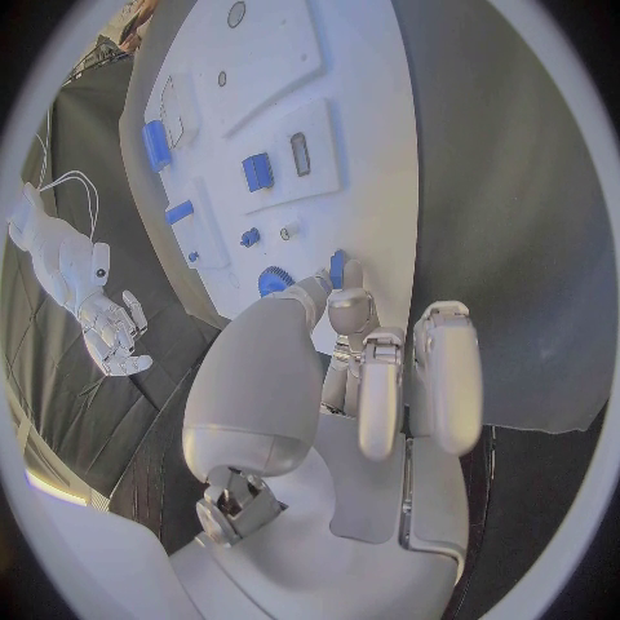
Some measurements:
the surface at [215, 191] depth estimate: 7 inches
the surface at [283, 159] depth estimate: 4 inches
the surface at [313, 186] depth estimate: 5 inches
